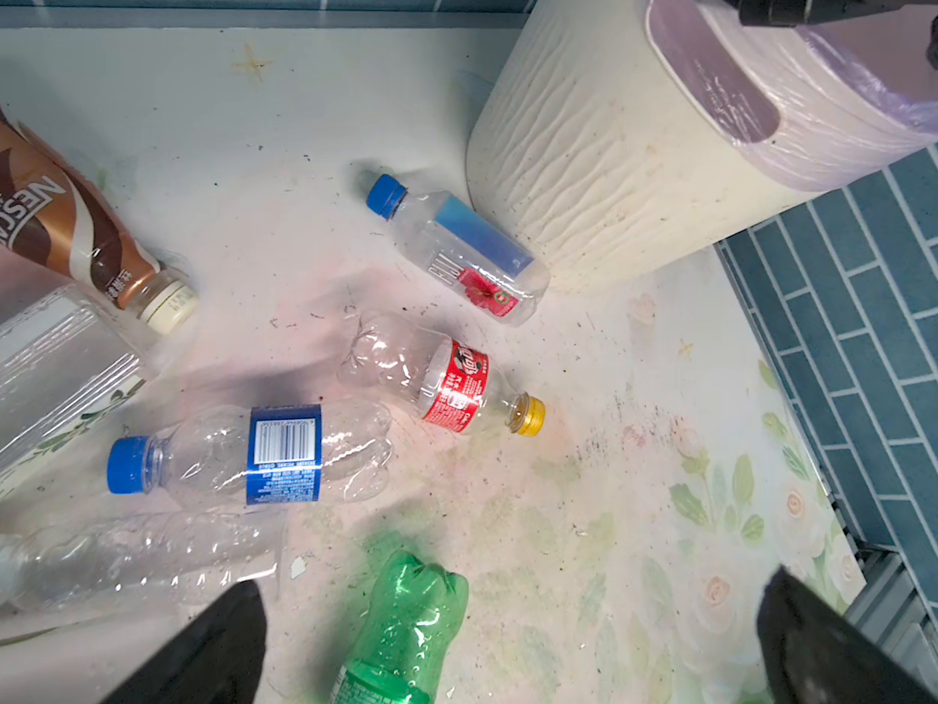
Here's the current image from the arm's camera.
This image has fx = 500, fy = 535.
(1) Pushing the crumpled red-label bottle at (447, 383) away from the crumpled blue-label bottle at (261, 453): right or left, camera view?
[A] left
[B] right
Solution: B
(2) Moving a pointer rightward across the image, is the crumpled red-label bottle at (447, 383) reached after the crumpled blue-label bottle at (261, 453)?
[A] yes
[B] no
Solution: A
